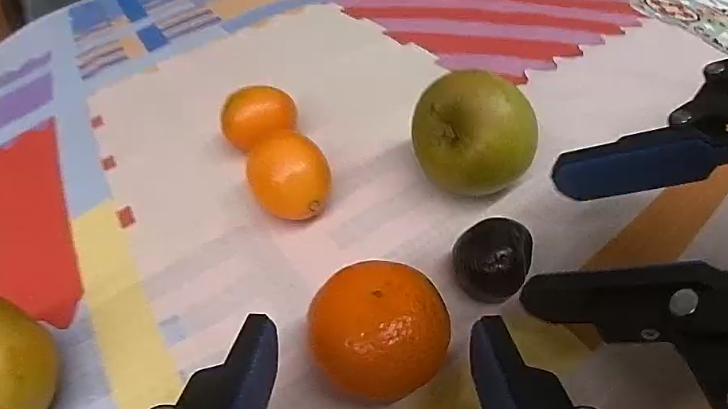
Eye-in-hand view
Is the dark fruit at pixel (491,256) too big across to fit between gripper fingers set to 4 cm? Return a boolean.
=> false
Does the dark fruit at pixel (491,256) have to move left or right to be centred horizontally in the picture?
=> left
